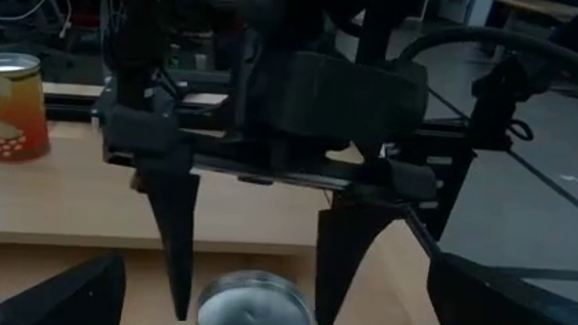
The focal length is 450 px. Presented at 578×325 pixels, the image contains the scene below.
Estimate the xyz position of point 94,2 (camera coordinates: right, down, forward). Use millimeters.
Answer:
(-1357, -1114, 3061)

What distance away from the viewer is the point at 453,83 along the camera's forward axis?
3977 mm

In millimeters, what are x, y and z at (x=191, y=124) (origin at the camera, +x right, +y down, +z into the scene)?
(-154, -59, 700)

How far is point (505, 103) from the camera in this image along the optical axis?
76.8 centimetres

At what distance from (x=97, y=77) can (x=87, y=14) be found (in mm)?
439

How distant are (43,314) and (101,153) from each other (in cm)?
46.7

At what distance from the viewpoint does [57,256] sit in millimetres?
391

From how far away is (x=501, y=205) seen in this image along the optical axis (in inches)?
99.55

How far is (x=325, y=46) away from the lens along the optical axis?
0.242 meters

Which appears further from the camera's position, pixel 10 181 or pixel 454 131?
pixel 454 131

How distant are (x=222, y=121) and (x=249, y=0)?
0.475 m

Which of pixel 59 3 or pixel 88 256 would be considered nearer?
pixel 88 256

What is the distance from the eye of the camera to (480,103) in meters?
0.776

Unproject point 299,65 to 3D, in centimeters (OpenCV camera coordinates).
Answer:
(0.4, -4.0, 18.9)

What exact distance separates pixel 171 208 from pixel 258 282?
0.077 meters

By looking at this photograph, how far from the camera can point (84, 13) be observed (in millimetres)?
3094

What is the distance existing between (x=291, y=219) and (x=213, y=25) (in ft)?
9.605

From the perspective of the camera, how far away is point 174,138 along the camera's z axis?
0.206 meters

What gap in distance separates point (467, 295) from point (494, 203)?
269.2 centimetres

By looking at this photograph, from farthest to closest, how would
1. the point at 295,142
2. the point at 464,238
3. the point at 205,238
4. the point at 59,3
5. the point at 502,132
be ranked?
the point at 59,3, the point at 464,238, the point at 502,132, the point at 205,238, the point at 295,142

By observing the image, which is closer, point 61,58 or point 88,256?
point 88,256

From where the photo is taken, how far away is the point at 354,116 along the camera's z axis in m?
0.191

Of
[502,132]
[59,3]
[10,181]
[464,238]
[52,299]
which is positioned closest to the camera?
[52,299]
